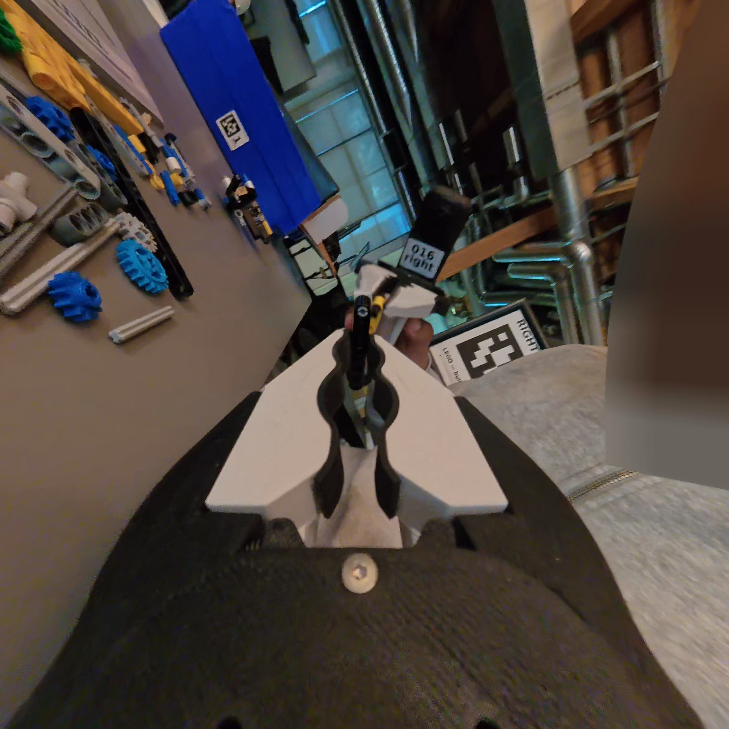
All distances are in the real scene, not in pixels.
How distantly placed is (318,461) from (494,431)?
0.154ft

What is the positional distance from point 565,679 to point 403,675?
2.1cm

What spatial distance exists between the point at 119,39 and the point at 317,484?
37.6 cm

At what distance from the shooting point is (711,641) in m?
0.141

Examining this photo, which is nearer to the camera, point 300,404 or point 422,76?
point 300,404

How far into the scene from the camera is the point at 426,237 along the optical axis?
30.3 cm

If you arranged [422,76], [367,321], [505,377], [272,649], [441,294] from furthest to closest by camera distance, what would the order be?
[422,76], [505,377], [441,294], [367,321], [272,649]

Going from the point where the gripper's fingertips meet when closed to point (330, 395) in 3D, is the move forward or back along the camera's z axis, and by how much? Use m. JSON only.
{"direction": "back", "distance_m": 0.053}

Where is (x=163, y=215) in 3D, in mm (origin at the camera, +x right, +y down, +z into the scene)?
(-116, -86, 176)

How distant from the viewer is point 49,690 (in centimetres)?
4.1

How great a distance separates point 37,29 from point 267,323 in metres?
0.189

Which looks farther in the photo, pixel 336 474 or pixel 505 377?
pixel 505 377

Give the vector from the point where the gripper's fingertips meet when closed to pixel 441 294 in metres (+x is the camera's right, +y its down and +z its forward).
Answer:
(0.073, -0.052, 0.135)

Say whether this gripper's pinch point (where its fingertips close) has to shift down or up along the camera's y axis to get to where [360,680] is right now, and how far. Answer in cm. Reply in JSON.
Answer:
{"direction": "down", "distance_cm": 5.5}

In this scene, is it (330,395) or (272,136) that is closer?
(330,395)

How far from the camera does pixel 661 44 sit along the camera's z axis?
201.2cm

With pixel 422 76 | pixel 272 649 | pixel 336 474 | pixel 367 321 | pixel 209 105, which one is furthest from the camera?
pixel 422 76

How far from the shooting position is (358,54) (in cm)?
497.8

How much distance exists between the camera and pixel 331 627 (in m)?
0.044

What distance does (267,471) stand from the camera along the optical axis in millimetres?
71

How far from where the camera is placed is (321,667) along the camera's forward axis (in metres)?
0.041

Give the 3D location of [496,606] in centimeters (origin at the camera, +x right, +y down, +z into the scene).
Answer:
(2.0, 3.7, 4.7)

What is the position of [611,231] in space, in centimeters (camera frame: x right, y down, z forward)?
(209.7, -113.3, 259.7)

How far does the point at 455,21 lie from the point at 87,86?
493.3 cm

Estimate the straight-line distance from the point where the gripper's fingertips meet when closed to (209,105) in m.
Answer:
0.497

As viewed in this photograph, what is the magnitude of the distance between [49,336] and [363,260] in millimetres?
213

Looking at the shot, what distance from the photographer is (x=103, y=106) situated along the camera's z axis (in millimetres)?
160
